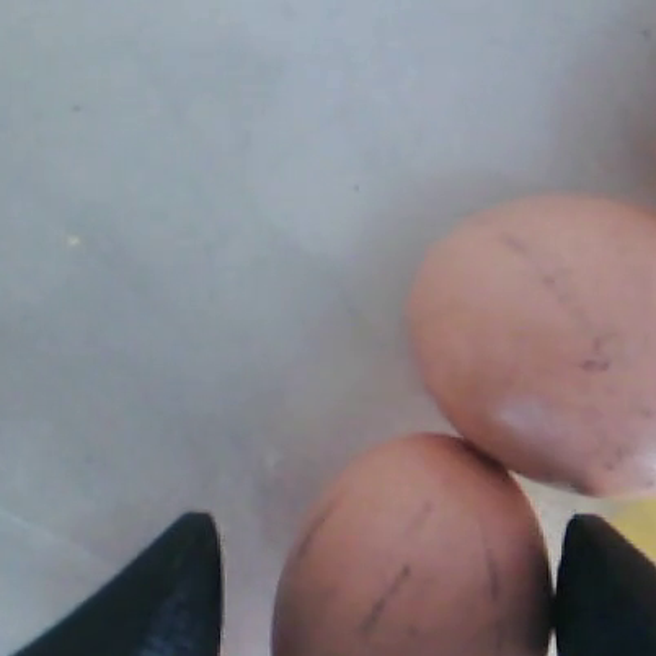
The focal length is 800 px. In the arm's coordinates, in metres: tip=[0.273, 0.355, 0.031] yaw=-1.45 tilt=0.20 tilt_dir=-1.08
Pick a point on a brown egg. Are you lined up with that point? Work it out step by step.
Brown egg: at (415, 599)
Going straight down, the gripper lands at: (391, 570)
Offset right in the picture ≈ 0.000 m
Offset up in the picture ≈ 0.005 m, ignoring height (the point only appears below the landing spot because of the viewpoint)
Picture right, in the arm's axes = (cos(yaw), sin(yaw)) = (cos(-1.45), sin(-1.45)) = (0.121, -0.993)
Picture up, in the arm's axes = (-sin(yaw), cos(yaw)) = (0.993, 0.121)
Move = offset right * picture right + offset up * picture up = 0.000 * (0.121, -0.993) + 0.005 * (0.993, 0.121) = (0.005, 0.001) m
Target = tip + move = (0.273, 0.355) + (0.005, 0.001) = (0.278, 0.356) m
Distance to move = sqrt(0.005^2 + 0.001^2) = 0.005 m
Lined up (within 0.02 m)? 0.005 < 0.02, so yes
